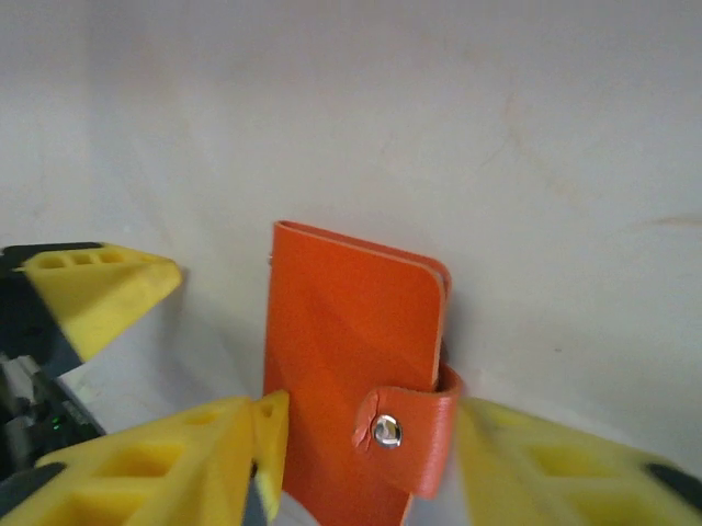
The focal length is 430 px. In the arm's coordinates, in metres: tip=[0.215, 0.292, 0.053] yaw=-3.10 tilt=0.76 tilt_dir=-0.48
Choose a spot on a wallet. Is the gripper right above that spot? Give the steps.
Wallet: pixel (357, 307)
Going straight down, the gripper lands at: (428, 375)
Gap right in the picture ≈ -0.025 m
Gap up in the picture ≈ 0.016 m
Picture right, in the arm's axes = (cos(yaw), sin(yaw)) = (cos(-3.10), sin(-3.10)) = (-0.999, -0.042)
Picture up, in the arm's axes = (-sin(yaw), cos(yaw)) = (0.042, -0.999)
Move = gap right × picture right + gap up × picture up = -0.025 × (-0.999, -0.042) + 0.016 × (0.042, -0.999) = (0.026, -0.015) m
Goal = tip + move = (0.215, 0.292) + (0.026, -0.015) = (0.241, 0.277) m
Distance to move = √(0.026² + (-0.015)²) = 0.030 m
Lined up (within 0.02 m)? 0.030 ≥ 0.02, so no
